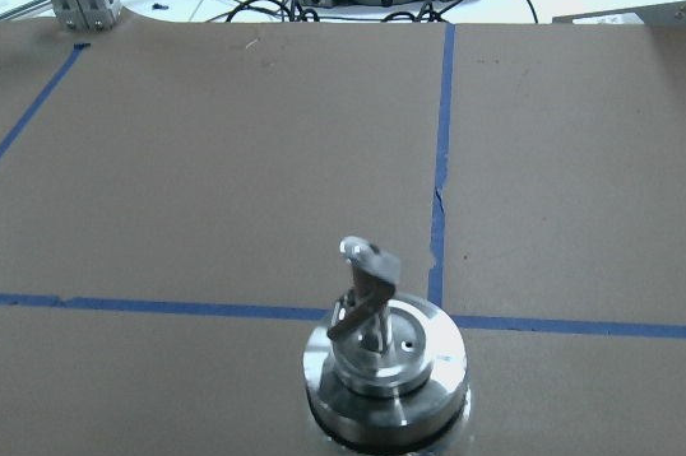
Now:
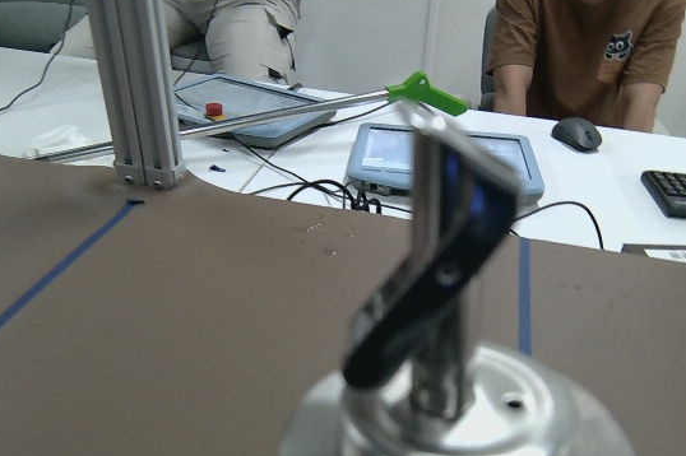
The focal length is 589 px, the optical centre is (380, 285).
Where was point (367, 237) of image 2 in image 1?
[303, 44]
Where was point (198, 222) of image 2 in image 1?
[142, 55]
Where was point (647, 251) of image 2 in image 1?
[574, 20]
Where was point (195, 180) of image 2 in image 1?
[132, 15]
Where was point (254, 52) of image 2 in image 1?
out of view
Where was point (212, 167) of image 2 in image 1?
[155, 6]
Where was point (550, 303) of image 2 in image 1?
[469, 80]
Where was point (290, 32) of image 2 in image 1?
out of view
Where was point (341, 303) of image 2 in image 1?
[280, 107]
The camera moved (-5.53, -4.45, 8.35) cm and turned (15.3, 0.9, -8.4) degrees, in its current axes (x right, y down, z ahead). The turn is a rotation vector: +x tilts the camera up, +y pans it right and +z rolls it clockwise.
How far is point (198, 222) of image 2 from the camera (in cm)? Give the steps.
Match in image 1: (142, 55)
Lens distortion: small
With the camera's turn undone = (142, 55) rotated by (-15.3, -0.9, 8.4) degrees = (171, 191)
Shift in y = 191 - 222 = -31 px
Pixels from centre = 191 - 285 = -94 px
Depth = (focal length · move down - pixels from centre · move ahead) / shift = (589 · (-4.45) - (-94) · 8.35) / (-31) = (-2621.05 - (-784.9)) / (-31) = -1836.15 / (-31) = 59.2 cm
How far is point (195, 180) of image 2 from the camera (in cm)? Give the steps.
Match in image 1: (132, 15)
Lens distortion: small
With the camera's turn undone = (132, 15) rotated by (-15.3, -0.9, 8.4) degrees = (171, 157)
Shift in x = 171 - 195 = -24 px
Pixels from centre = 171 - 380 = -209 px
Depth = (focal length · move right - pixels from centre · move ahead) / shift = (589 · (-5.53) - (-209) · 8.35) / (-24) = (-3257.17 - (-1745.15)) / (-24) = -1512.02 / (-24) = 63.0 cm
